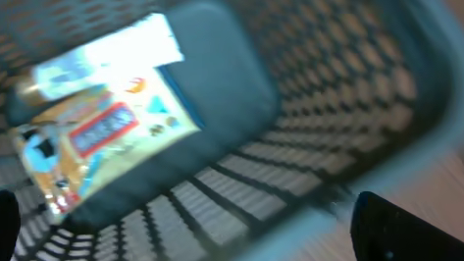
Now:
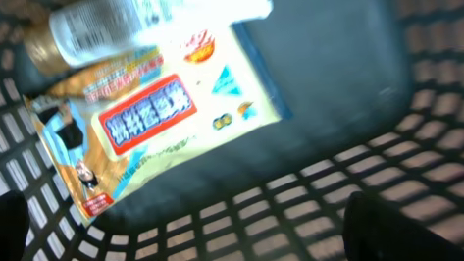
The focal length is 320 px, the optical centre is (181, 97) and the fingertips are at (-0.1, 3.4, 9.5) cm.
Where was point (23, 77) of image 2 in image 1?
[9, 113]
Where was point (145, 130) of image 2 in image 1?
[102, 140]
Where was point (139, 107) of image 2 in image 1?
[97, 124]
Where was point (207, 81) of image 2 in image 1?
[143, 105]
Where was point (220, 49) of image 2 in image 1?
[150, 84]
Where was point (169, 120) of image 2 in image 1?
[119, 131]
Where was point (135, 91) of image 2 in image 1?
[93, 115]
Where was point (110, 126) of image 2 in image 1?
[76, 139]
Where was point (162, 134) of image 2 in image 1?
[115, 142]
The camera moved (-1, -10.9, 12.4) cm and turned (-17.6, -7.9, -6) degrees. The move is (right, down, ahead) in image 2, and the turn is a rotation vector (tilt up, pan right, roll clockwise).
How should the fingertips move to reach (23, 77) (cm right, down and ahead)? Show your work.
Match in image 1: (9, 113)
Lens distortion: small
Corrected for the turn = (9, 113) rotated by (17.6, 7.9, 6) degrees = (61, -1)
Parallax in y = -1 − 77 = -78 px
Pixels from centre = -1 − 97 = -98 px
Depth = (focal length × move down − pixels from centre × move ahead) ÷ parallax = (320 × (-10.9) − (-98) × 12.4) ÷ (-78) = (-3488 − (-1215.2)) ÷ (-78) = -2272.8 ÷ (-78) = 29.1 cm
Right of the camera ≈ -14.5 cm
Down from the camera ≈ -1.9 cm
From the fingertips = (right, down, depth) − fingertips = (-14.5, -1.9, 29.1) − (-0.1, 3.4, 9.5) = (-14.4, -5.3, 19.6) cm
Between the fingers? no
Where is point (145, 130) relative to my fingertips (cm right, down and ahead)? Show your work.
Match in image 1: (102, 140)
Lens distortion: small
Corrected for the turn = (102, 140) rotated by (17.6, 7.9, 6) degrees = (148, 35)
Parallax in y = 35 − 130 = -95 px
Pixels from centre = 35 − 97 = -62 px
Depth = (focal length × move down − pixels from centre × move ahead) ÷ parallax = (320 × (-10.9) − (-62) × 12.4) ÷ (-95) = (-3488 − (-768.8)) ÷ (-95) = -2719.2 ÷ (-95) = 28.6 cm
Right of the camera = (x − centre x) × depth ÷ focal length = (145 − 181) × 28.6 ÷ 320 = -3.2 cm
Down from the camera = (y − centre y) × depth ÷ focal length = (130 − 97) × 28.6 ÷ 320 = 2.9 cm
From the fingertips = (right, down, depth) − fingertips = (-3.2, 2.9, 28.6) − (-0.1, 3.4, 9.5) = (-3.1, -0.5, 19.1) cm
Between the fingers? no
